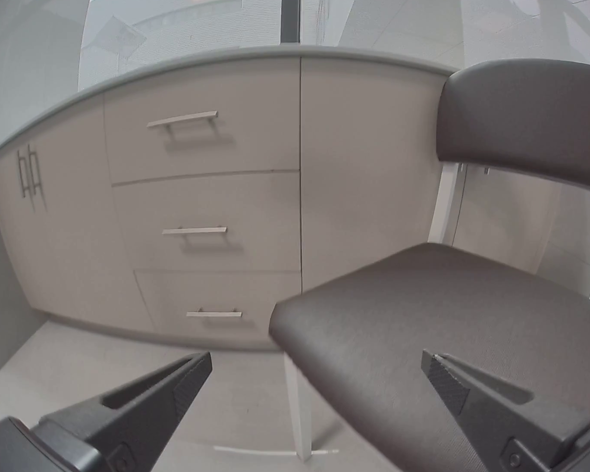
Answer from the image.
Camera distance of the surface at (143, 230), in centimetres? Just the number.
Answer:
48.2
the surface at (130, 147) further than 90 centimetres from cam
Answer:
nope
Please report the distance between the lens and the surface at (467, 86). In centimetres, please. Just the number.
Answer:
28.5
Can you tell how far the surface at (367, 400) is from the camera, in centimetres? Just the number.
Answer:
12.1
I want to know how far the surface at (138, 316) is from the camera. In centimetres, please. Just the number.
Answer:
58.1
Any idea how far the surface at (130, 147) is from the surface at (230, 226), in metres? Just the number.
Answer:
0.291
